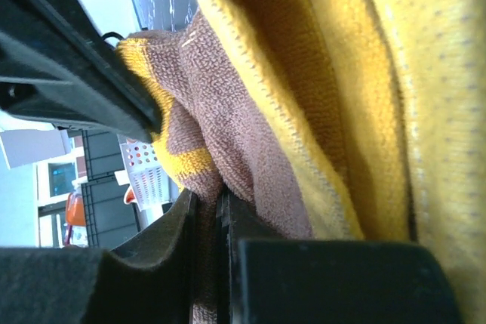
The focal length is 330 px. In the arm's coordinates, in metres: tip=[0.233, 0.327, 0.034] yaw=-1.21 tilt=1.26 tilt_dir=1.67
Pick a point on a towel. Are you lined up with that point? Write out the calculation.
Towel: at (321, 84)
Going straight down, the gripper lands at: (243, 183)
Error right in the picture ≈ 0.045 m
Error up in the picture ≈ 0.069 m
Picture right, in the arm's axes = (cos(yaw), sin(yaw)) = (cos(-1.21), sin(-1.21)) = (0.353, -0.936)
Picture up, in the arm's axes = (-sin(yaw), cos(yaw)) = (0.936, 0.353)
Move = error right * picture right + error up * picture up = 0.045 * (0.353, -0.936) + 0.069 * (0.936, 0.353) = (0.080, -0.018) m
Goal = tip + move = (0.233, 0.327) + (0.080, -0.018) = (0.313, 0.309) m
Length of the move = sqrt(0.080^2 + (-0.018)^2) = 0.082 m
Lined up (within 0.02 m)? 0.082 >= 0.02, so no
